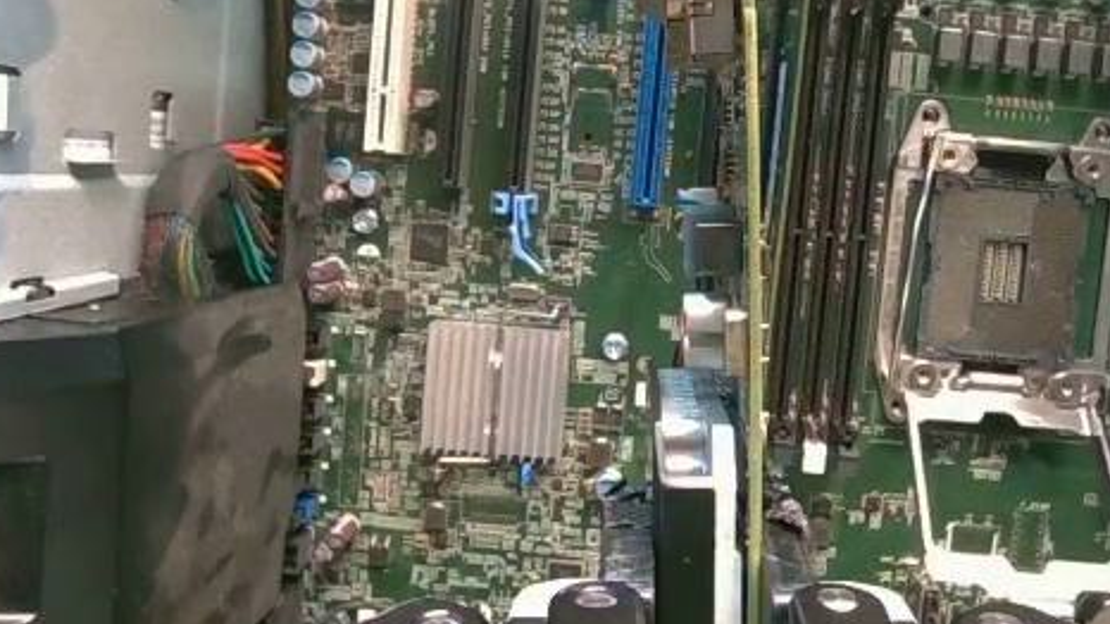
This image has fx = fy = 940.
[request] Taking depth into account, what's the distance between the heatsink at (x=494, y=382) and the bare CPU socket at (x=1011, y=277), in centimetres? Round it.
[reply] 17 centimetres
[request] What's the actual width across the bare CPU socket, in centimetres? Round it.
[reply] 5 centimetres
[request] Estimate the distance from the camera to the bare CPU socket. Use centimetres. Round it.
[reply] 30 centimetres
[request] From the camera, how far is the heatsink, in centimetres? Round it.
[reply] 30 centimetres
